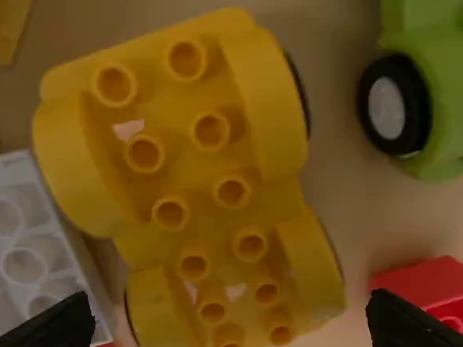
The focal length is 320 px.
1. Where, left or right, would the red brick at (432, 283) be in a top-bottom flipped copy of the picture?
Right.
2. For someone standing across from the camera and looking straight back at it, is the white brick at (26, 238) to the left or right of the red brick at (432, 283)?
Right.
3. Sliding the camera sideways to centre the white brick at (26, 238), which way should it move, right or left?
Left.
